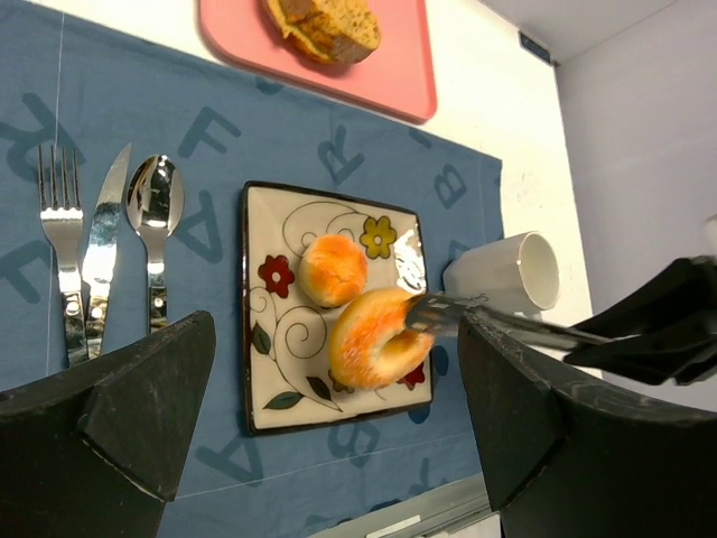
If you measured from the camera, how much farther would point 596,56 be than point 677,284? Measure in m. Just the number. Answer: 0.512
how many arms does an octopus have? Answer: an octopus has eight arms.
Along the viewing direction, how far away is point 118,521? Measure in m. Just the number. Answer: 0.088
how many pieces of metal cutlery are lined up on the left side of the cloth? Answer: three pieces
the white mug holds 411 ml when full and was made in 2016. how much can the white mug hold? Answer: 411 ml
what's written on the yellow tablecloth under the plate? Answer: the cloth is actually blue, with darker letters scattered over it.
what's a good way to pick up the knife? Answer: grip it by the handle and keep the blade pointed away from anyone nearby.
